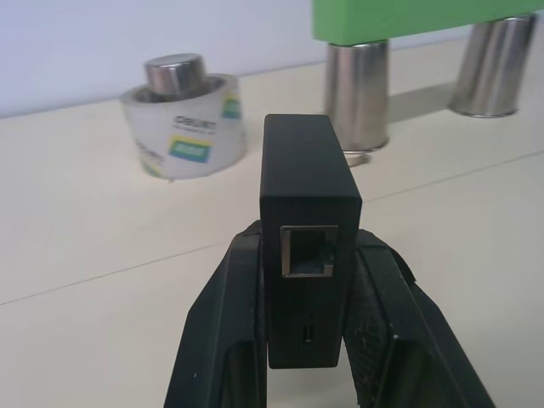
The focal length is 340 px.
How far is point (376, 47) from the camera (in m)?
0.250
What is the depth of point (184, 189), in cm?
26.1
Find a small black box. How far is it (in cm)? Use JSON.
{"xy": [306, 200], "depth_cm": 6.6}
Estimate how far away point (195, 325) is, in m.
0.062
